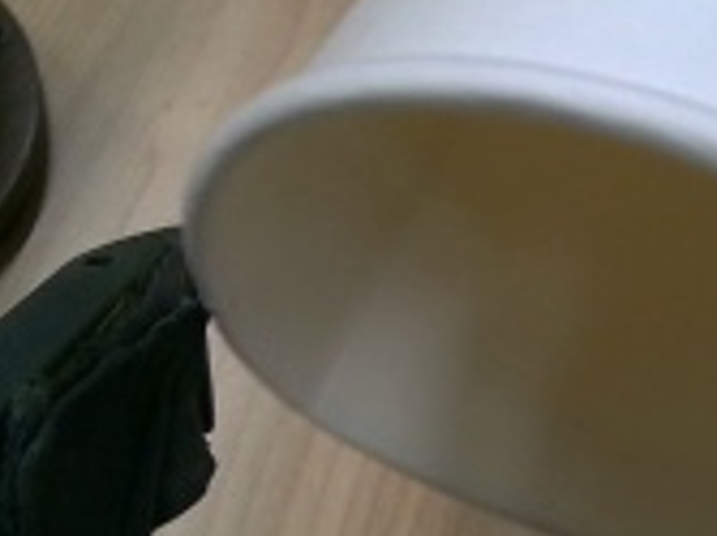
1. Which one is more in the foreground, point (x=165, y=190) or point (x=281, y=478)?
A) point (x=165, y=190)
B) point (x=281, y=478)
B
2. how far is point (x=53, y=422) from point (x=165, y=190) in real life
A) 1.6 inches
B) 3.1 inches
C) 6.0 inches
D) 11.5 inches
C
3. Looking at this photo, is point (x=36, y=186) or point (x=53, y=422) farther from where the picture was taken?
A) point (x=36, y=186)
B) point (x=53, y=422)
A
4. farther from camera: point (x=92, y=66) or point (x=45, y=362)?
A) point (x=45, y=362)
B) point (x=92, y=66)
B
5. Depth estimate for point (x=2, y=96), please.
A) 5.1 inches
B) 13.8 inches
C) 8.4 inches
C
6. Judging from the image, how far is point (x=2, y=96) from point (x=281, y=478)?
A) 8.0 inches
B) 4.0 inches
C) 2.0 inches
B
